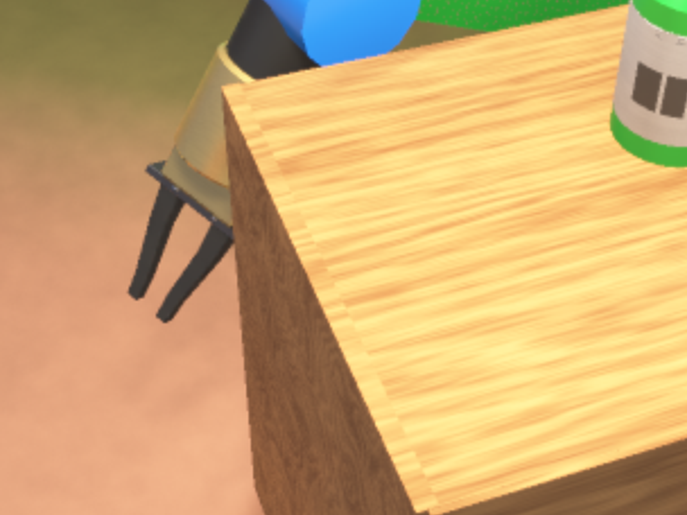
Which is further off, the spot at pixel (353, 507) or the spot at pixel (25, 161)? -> the spot at pixel (25, 161)
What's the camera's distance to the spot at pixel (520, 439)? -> roughly 60.7 centimetres
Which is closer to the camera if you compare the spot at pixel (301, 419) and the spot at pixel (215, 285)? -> the spot at pixel (301, 419)
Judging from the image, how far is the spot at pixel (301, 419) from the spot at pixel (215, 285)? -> roughly 42.9 centimetres
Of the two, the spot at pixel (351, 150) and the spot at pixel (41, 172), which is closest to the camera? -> the spot at pixel (351, 150)
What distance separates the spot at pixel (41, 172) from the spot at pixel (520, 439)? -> roughly 80.4 centimetres
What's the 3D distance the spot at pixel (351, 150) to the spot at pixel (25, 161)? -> roughly 65.0 centimetres
